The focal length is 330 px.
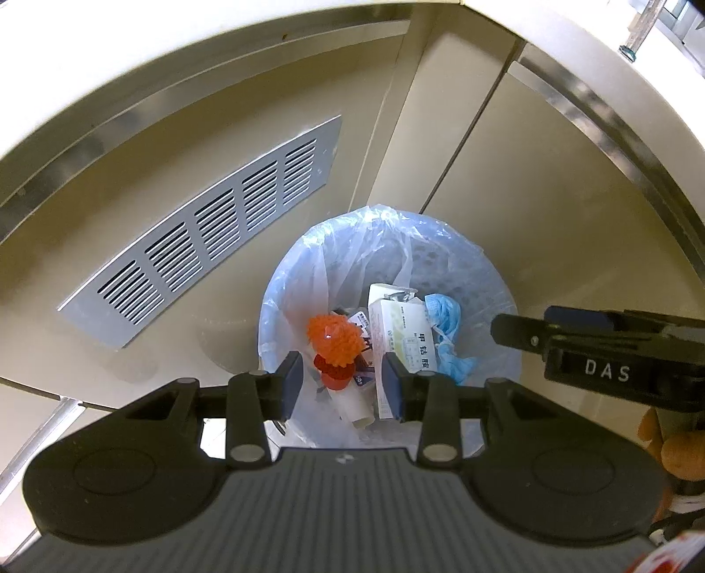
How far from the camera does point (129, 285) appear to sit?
16.9cm

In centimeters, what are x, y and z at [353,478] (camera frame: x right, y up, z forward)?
(0.2, -3.7, 5.3)

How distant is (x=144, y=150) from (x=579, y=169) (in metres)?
0.30

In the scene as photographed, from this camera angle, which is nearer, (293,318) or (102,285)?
(102,285)

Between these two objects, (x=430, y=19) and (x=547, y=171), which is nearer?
(x=430, y=19)

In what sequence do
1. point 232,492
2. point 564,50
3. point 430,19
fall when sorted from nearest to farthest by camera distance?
point 232,492, point 564,50, point 430,19

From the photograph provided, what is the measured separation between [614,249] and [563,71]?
16.1 centimetres

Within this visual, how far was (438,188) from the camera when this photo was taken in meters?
0.34

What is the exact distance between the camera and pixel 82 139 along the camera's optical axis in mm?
85

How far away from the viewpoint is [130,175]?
0.12m

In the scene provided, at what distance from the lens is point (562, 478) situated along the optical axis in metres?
0.04

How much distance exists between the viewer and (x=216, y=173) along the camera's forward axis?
6.67 inches

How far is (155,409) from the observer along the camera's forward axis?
78 millimetres

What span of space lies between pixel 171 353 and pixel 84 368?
10.1 centimetres

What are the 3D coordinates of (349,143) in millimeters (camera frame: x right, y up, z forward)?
(5, 119, 268)

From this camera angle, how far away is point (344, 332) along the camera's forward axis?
0.33 meters

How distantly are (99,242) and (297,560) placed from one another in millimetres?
159

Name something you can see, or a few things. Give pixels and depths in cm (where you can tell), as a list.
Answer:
- grey vent grille (207, 229): 20.0 cm
- orange spiky ball (335, 337): 32.5 cm
- red cap (337, 378): 33.4 cm
- clear plastic bag (304, 265)
- blue face mask (450, 326): 34.8 cm
- white tube (355, 408): 33.1 cm
